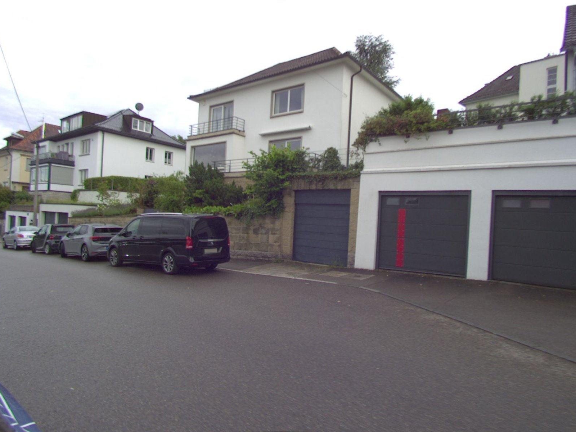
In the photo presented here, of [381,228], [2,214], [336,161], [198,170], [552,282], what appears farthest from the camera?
[2,214]

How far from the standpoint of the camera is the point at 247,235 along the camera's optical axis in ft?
49.8

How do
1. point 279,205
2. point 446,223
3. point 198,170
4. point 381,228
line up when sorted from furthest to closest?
point 198,170, point 279,205, point 381,228, point 446,223

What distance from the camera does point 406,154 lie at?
1129 centimetres

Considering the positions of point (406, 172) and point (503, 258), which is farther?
point (406, 172)

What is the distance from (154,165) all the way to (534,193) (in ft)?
131

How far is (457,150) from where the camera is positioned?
10429 millimetres

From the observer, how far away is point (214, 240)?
11.5 meters

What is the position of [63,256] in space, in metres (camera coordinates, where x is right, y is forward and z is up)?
(-10.32, 16.37, -1.81)

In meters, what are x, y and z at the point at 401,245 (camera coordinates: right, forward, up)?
(3.57, 11.31, -0.91)

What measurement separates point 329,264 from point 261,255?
3051 mm

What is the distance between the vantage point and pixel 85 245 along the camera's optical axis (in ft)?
48.3

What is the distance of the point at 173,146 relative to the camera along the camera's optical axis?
4343 centimetres

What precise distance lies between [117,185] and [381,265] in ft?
84.5

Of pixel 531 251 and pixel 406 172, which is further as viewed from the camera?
pixel 406 172

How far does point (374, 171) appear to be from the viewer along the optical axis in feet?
38.6

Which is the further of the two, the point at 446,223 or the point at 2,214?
the point at 2,214

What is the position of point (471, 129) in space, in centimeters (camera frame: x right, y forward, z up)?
(524, 1034, 242)

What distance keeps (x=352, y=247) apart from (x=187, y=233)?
5444mm

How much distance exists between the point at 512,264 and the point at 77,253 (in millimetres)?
15790

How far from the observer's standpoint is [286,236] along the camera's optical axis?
1402cm

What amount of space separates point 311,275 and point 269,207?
4400mm

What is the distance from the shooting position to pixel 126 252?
40.0 feet
